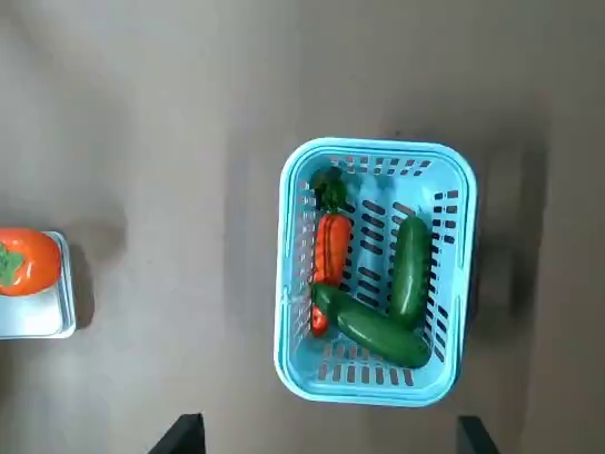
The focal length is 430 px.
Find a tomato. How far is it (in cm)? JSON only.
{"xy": [30, 256], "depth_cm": 51.0}
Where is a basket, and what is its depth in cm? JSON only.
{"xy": [396, 178], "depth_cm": 57.1}
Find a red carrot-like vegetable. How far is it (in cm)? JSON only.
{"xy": [329, 189], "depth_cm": 55.3}
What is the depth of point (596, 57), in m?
0.558
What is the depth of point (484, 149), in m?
0.574
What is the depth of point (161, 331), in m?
0.612
